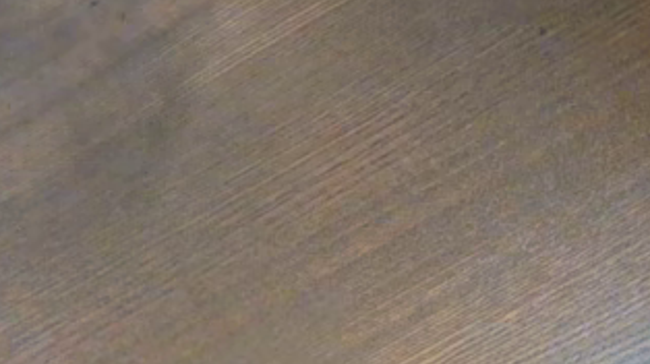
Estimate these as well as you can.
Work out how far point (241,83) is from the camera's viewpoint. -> 0.42 m
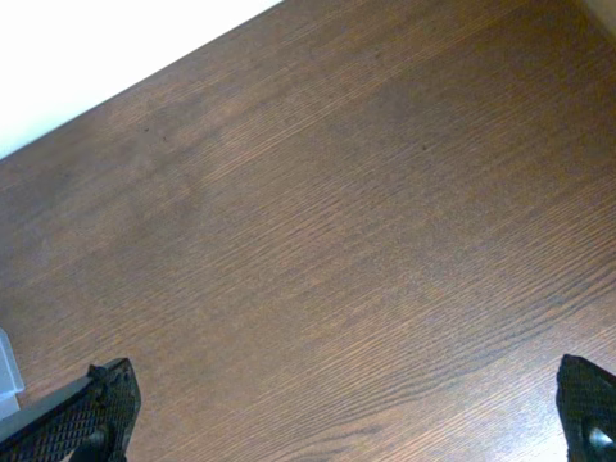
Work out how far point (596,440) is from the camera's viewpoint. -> 0.07 m
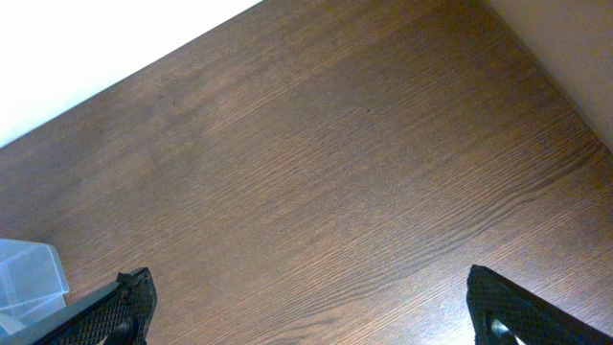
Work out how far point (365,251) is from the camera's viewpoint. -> 0.36 m
